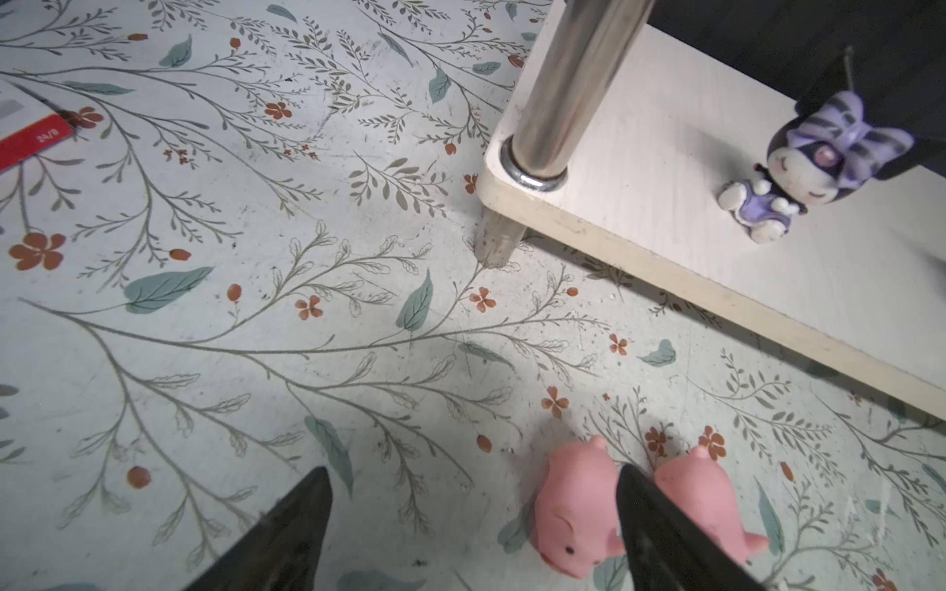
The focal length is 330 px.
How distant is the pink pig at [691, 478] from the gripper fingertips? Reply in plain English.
Right now, the pink pig at [691, 478] is 113 millimetres from the gripper tips.
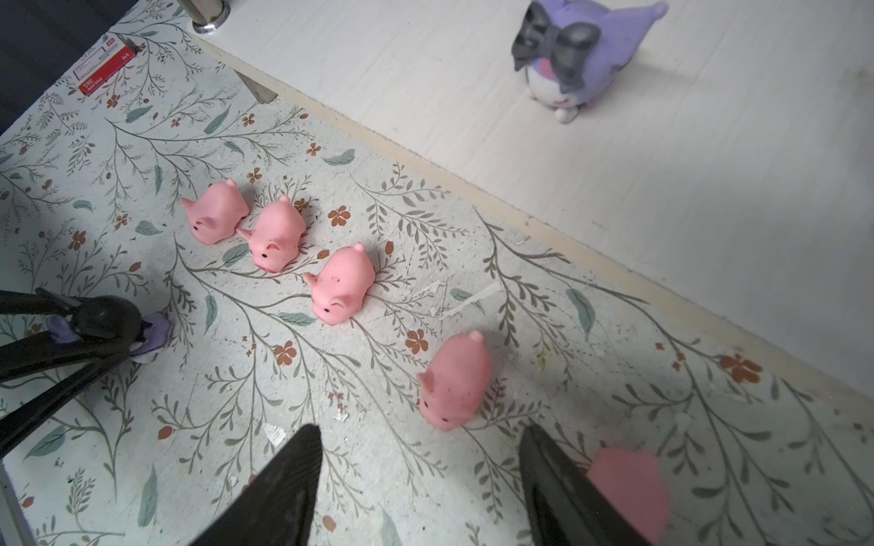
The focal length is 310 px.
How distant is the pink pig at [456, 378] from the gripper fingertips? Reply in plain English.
Right now, the pink pig at [456, 378] is 59 millimetres from the gripper tips.
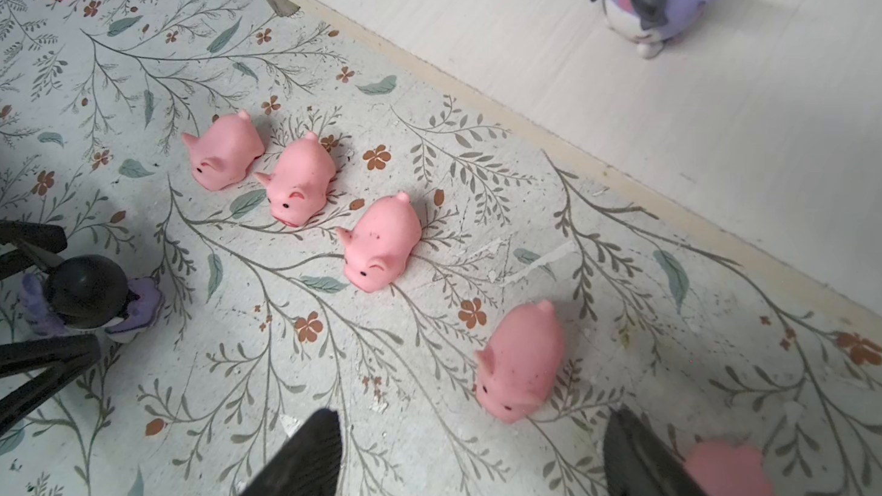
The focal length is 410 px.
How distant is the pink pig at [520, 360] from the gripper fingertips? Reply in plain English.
Right now, the pink pig at [520, 360] is 75 millimetres from the gripper tips.
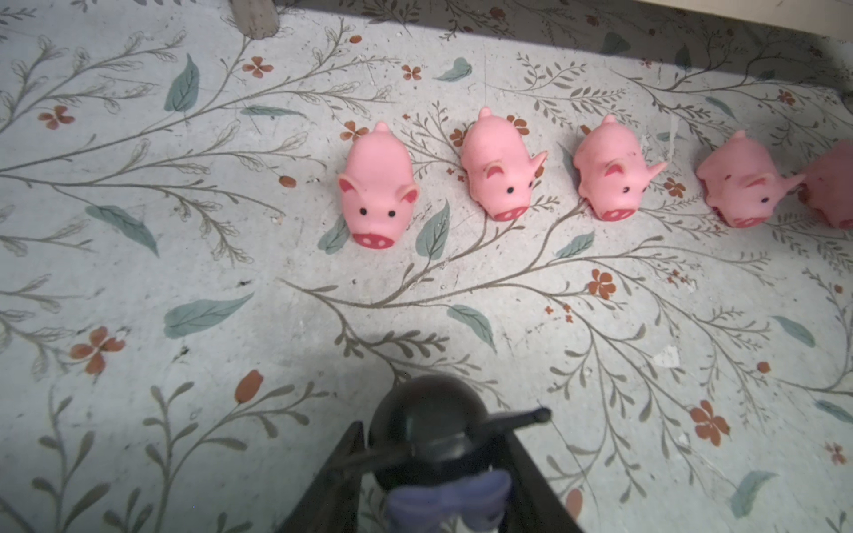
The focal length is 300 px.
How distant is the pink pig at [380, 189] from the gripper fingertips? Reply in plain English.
Right now, the pink pig at [380, 189] is 85 millimetres from the gripper tips.
